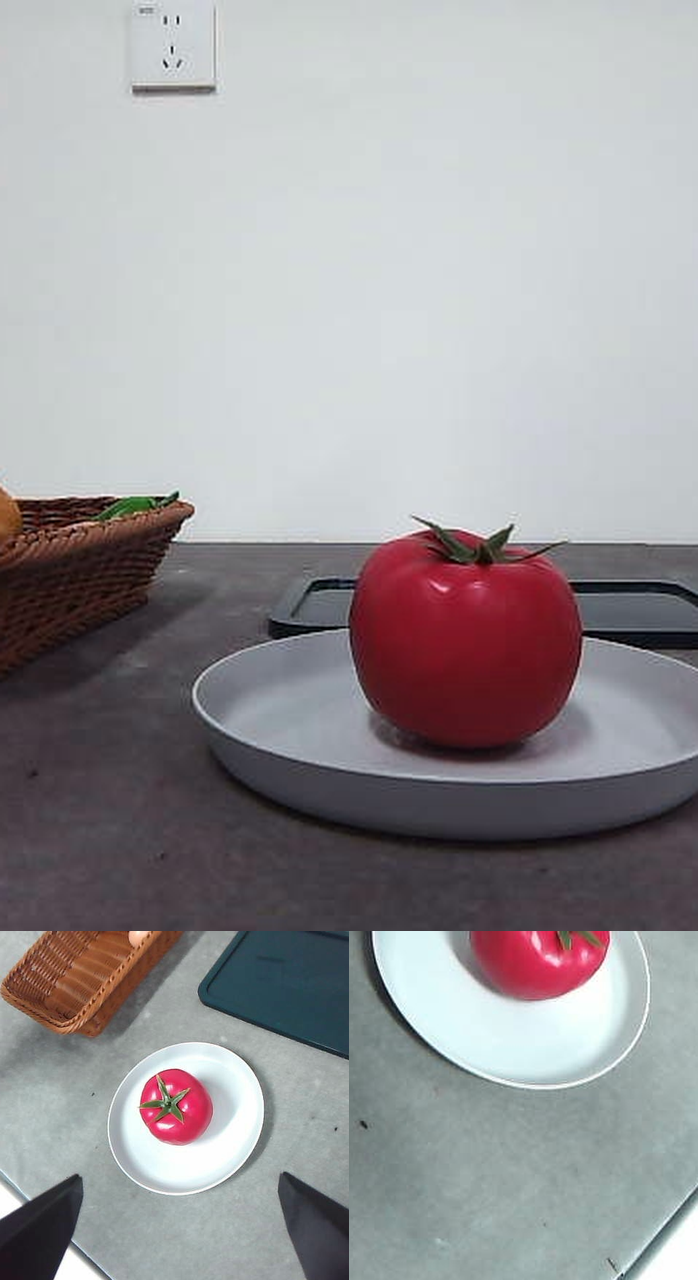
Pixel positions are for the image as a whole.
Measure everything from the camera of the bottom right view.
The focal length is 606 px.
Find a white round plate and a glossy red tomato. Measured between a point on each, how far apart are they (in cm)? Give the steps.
White round plate: at (437, 995), depth ≈ 36.6 cm
Glossy red tomato: at (532, 935), depth ≈ 33.9 cm
Offset across the image ≈ 6.7 cm
Depth offset = 36.6 − 33.9 = 2.7 cm
Total distance = √(offset across the image² + depth offset²) = √(6.7² + 2.7²) = 7.2 cm
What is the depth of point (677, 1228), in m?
0.38
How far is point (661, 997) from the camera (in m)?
0.45
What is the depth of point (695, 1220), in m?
0.39
